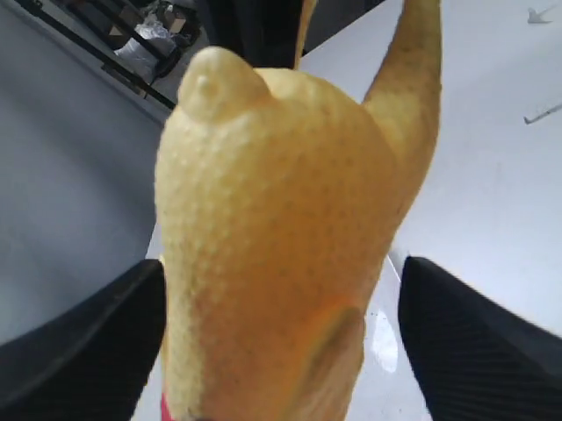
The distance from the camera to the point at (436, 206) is 39.3 centimeters.
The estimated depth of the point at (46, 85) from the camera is 92.6 centimeters.
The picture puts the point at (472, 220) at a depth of 36.5 centimeters.
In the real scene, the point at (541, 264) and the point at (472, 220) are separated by 6.4 centimeters, point to point.
